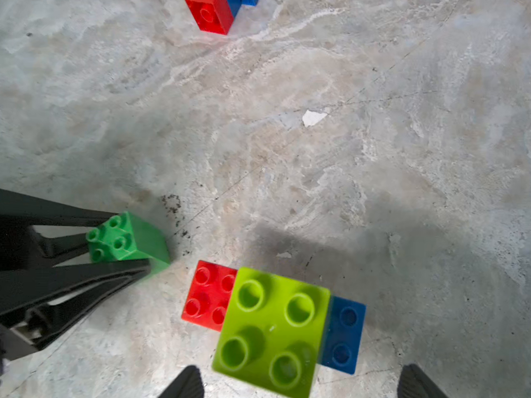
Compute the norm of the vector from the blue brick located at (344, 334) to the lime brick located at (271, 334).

6.5cm

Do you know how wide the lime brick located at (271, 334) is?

3.1cm

